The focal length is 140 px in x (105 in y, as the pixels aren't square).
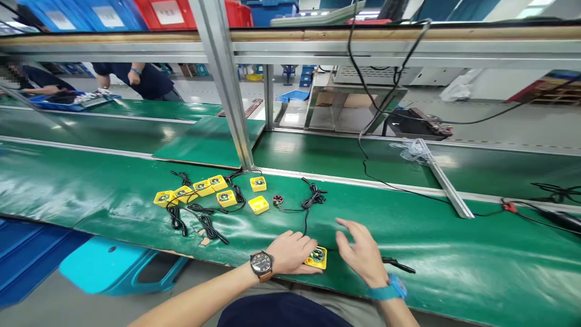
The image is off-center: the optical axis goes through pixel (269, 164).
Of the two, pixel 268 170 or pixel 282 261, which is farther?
pixel 268 170

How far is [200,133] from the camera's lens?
0.84m

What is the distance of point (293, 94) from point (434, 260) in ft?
6.51

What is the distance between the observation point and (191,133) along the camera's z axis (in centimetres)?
83.8

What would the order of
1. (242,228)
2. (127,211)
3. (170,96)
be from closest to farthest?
(242,228)
(127,211)
(170,96)

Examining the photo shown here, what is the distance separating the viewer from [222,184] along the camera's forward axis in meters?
0.53

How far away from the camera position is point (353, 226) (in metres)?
0.33

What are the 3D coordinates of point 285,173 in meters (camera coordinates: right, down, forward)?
(0.069, 0.049, 0.610)

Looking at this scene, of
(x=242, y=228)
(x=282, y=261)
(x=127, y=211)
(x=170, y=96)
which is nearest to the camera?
(x=282, y=261)

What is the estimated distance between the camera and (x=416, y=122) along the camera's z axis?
3.804ft

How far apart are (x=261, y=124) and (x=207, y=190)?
62.2 centimetres

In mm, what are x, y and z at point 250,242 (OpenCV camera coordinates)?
(-54, 289, 402)

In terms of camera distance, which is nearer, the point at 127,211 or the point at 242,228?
the point at 242,228

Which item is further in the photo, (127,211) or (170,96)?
(170,96)

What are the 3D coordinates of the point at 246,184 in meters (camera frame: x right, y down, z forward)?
(-0.092, 0.101, 0.571)

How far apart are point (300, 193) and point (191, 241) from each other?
39.4 centimetres

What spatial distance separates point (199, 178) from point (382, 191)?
727 millimetres

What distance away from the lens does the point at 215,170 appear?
2.054 feet

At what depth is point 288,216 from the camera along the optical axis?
1.519ft

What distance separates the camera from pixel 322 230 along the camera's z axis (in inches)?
17.11

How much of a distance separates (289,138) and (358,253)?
2.412ft

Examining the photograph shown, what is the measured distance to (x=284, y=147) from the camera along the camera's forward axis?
2.702 feet

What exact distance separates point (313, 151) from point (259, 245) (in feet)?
2.17
